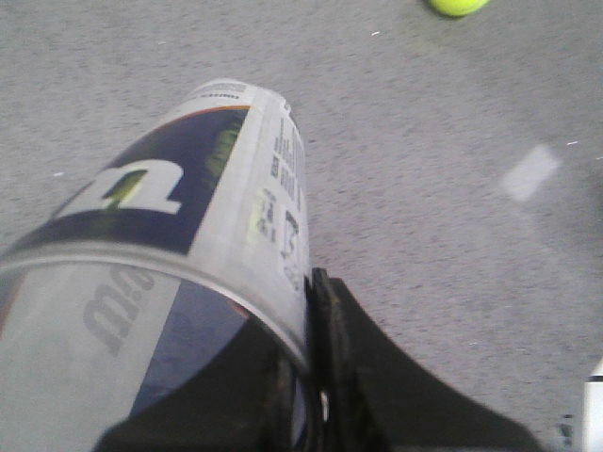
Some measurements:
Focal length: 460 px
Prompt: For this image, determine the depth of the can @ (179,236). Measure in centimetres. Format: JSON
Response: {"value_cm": 9.1}

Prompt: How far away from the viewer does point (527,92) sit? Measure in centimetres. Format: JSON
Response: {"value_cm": 45.8}

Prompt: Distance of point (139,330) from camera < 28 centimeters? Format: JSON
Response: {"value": true}

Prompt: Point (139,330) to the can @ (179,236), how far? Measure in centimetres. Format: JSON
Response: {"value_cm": 6.3}

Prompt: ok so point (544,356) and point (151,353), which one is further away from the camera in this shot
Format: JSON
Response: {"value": "point (544,356)"}

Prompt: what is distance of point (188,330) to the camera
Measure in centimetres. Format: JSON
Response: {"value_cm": 13.9}

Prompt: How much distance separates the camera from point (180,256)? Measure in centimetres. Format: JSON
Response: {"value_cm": 8.5}

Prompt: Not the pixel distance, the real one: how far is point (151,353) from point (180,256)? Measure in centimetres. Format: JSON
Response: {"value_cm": 6.5}

